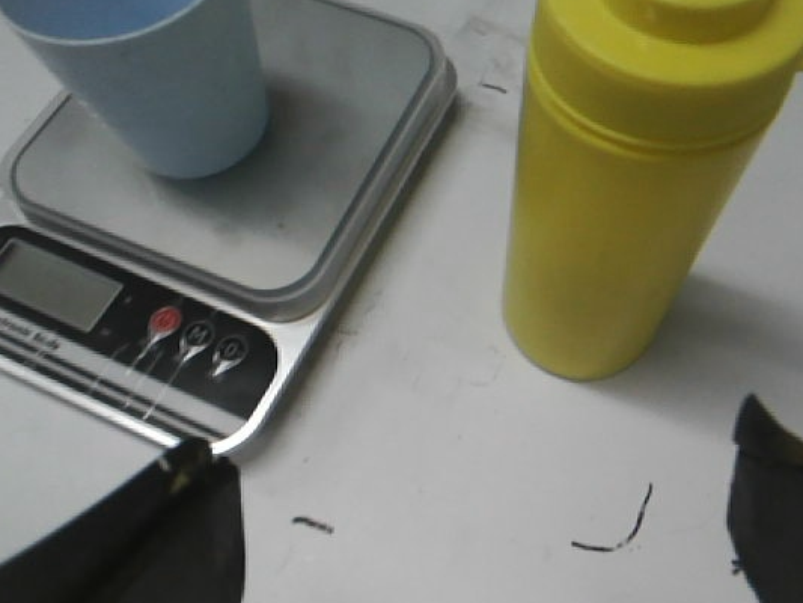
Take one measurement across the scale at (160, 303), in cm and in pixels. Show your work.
Actual size ≈ 14.6 cm
Opposite edges: (47, 108), (350, 275)
Apparent size = √((350 − 47)² + (275 − 108)²) = 346 px
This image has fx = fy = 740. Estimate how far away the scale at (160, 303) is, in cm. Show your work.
Distance = focal length × actual size ÷ apparent size = 740 × 14.6 ÷ 346 = 31.2 cm
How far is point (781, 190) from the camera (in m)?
0.34
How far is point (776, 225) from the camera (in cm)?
32.7
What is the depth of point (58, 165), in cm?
29.7
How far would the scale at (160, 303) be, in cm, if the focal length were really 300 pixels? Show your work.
Distance = focal length × actual size ÷ apparent size = 300 × 14.6 ÷ 346 = 12.7 cm
